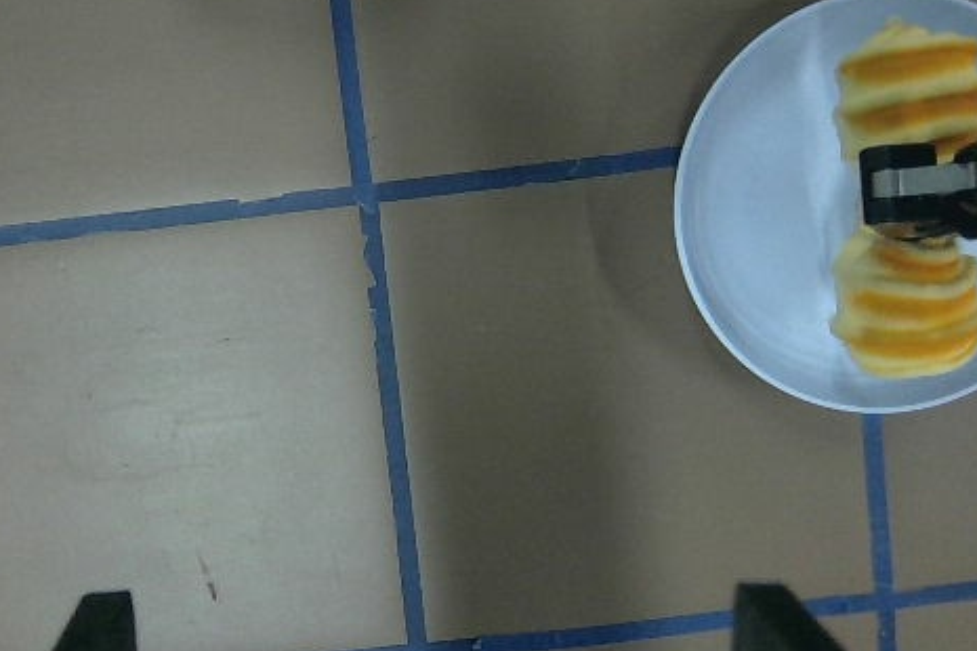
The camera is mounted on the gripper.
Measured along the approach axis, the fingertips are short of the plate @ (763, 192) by 12.9 in.
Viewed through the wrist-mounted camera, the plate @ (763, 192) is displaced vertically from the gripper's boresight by 2.1 in up.
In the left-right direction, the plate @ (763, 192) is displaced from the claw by 7.3 in to the right.
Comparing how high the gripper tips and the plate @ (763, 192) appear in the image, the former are lower.
